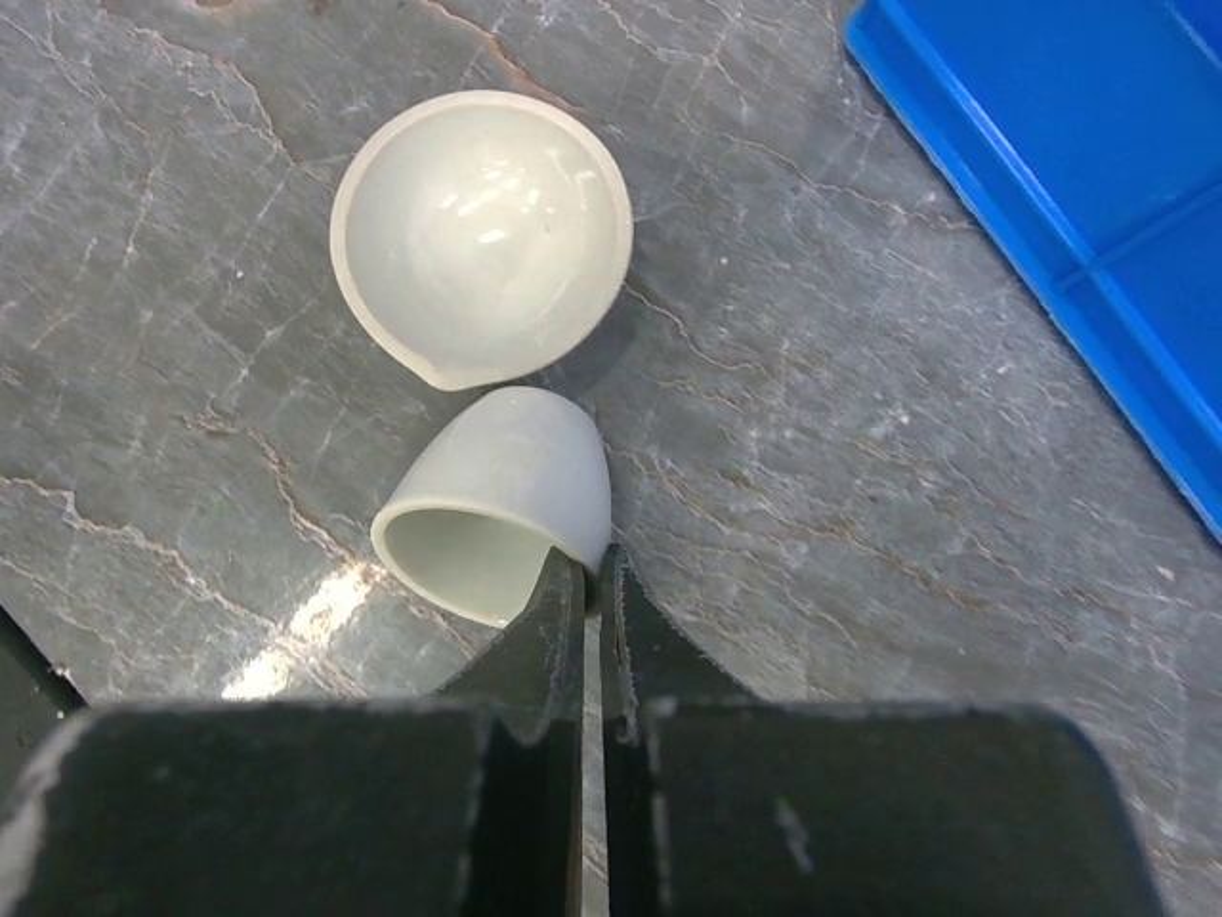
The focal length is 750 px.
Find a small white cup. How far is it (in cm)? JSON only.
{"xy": [510, 486], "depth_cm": 13.2}
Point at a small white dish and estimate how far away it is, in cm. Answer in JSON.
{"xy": [482, 218], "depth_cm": 17.0}
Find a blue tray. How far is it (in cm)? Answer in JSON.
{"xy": [1066, 115], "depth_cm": 14.4}
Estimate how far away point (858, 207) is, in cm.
18.6
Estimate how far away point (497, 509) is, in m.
0.13
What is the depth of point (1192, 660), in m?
0.17
